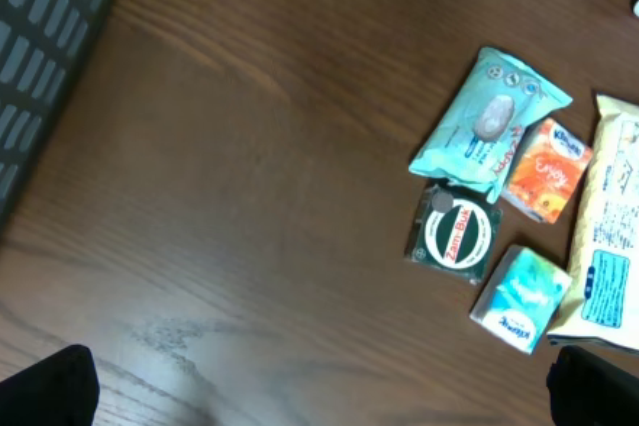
The small orange packet seen at (555,157) — how long is it?
A: 0.025m
B: 0.015m
C: 0.043m
D: 0.074m

D: 0.074m

will need to grip the small orange packet seen at (555,157), how wide is it
A: 0.036m
B: 0.075m
C: 0.052m
D: 0.025m

C: 0.052m

So how far away from us is the small orange packet seen at (555,157) in this picture?
A: 1.718m
B: 0.630m
C: 0.381m
D: 1.040m

C: 0.381m

